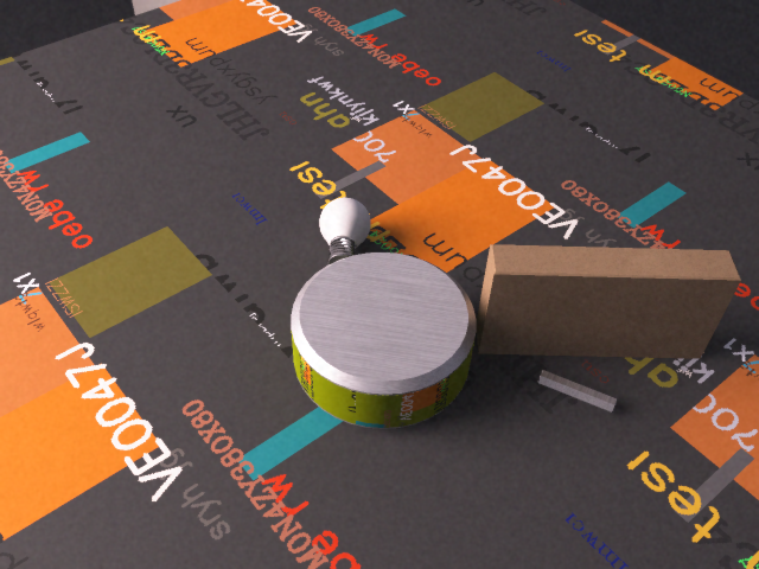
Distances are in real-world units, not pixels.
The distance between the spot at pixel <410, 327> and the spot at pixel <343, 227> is 3.3 inches.
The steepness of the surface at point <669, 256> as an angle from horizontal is 0°.
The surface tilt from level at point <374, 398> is 88°.
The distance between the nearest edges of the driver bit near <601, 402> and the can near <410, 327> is 1.3 inches.
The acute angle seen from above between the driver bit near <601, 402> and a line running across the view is 26°.
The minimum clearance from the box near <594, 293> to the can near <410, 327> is 0.2 inches.
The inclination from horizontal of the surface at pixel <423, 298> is 0°.
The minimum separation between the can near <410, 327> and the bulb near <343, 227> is 0.4 inches.
